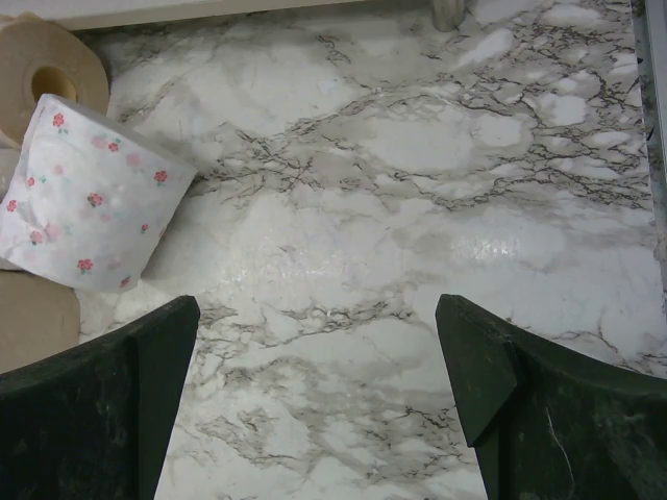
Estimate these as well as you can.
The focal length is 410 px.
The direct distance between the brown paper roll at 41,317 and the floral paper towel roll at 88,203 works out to 14 cm.
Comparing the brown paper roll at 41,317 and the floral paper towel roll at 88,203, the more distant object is the brown paper roll.
